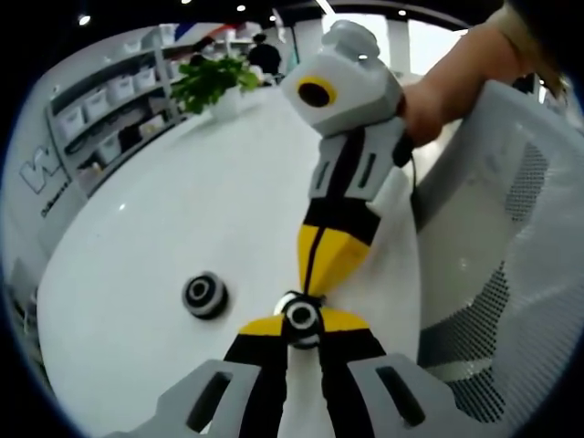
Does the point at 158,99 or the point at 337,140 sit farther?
the point at 158,99

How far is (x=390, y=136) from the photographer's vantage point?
0.343 feet

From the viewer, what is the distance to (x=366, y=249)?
11.6 centimetres

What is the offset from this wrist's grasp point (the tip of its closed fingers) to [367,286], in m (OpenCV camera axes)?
(0.053, -0.007, 0.035)

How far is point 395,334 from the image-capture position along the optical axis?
117mm

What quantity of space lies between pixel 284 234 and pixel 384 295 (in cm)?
11.5

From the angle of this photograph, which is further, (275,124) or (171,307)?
(275,124)

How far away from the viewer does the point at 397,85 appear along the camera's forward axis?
104mm

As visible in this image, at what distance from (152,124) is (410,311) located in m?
2.670

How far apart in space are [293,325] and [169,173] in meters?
0.453

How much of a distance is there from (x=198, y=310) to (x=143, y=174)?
55.1cm

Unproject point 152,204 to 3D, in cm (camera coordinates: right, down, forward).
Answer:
(-28.3, -3.8, 29.7)

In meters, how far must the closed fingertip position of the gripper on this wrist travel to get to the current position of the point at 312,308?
0.010

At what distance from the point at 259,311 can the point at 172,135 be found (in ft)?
3.217

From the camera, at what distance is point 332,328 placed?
87 mm

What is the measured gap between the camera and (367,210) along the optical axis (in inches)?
4.45

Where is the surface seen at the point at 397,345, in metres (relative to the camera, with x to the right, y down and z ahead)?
(0.073, 0.090, 0.111)

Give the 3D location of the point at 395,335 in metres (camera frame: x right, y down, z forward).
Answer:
(0.073, 0.084, 0.117)

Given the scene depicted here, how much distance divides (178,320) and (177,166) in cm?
39.9

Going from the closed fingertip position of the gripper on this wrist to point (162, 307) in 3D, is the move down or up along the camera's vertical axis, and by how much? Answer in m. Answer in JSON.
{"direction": "down", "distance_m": 0.029}

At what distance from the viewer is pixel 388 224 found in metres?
0.192

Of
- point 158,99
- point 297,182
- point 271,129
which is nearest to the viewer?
point 297,182

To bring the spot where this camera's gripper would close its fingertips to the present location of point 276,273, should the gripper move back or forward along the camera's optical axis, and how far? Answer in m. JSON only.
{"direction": "forward", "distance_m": 0.055}

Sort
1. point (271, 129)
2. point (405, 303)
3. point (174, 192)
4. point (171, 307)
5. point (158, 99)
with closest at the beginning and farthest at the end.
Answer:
point (405, 303)
point (171, 307)
point (174, 192)
point (271, 129)
point (158, 99)

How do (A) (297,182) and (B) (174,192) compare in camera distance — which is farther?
(B) (174,192)

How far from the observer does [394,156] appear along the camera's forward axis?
0.102m

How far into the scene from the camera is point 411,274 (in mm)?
149
